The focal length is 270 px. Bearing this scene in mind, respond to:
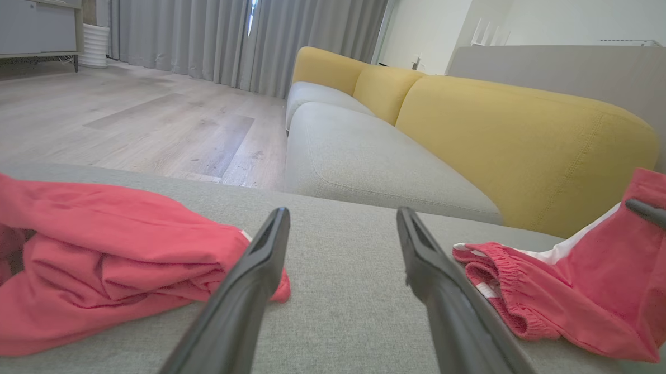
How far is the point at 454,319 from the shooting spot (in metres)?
0.062

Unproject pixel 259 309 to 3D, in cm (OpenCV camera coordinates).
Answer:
(-2.0, 3.3, 7.3)

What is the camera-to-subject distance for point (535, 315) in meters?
0.232

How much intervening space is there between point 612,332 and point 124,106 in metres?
2.271

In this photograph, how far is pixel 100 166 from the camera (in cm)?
104.1

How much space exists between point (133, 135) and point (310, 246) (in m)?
1.476

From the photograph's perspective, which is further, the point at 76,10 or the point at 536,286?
the point at 76,10

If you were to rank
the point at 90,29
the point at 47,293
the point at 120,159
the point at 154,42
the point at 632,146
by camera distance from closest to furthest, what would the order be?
the point at 47,293
the point at 632,146
the point at 120,159
the point at 90,29
the point at 154,42

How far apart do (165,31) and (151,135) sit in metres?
2.397

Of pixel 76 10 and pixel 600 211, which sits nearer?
pixel 600 211

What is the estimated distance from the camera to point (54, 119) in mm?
1303

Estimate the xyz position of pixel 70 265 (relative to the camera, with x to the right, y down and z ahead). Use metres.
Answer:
(-0.152, 0.045, 0.155)

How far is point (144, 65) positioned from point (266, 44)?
1411 millimetres

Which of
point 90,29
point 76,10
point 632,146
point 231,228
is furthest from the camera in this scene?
point 90,29

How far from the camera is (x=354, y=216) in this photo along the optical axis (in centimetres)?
39.4

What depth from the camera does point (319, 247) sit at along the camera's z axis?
29.3cm

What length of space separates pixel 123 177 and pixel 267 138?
1.554 m

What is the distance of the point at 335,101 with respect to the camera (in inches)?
70.27

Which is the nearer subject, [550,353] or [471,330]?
[471,330]

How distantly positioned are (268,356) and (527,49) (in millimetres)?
1565

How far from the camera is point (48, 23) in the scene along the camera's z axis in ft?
5.927

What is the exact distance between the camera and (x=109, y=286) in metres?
0.161

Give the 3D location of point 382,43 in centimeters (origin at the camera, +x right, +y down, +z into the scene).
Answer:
(58.0, -166.7, 316.3)
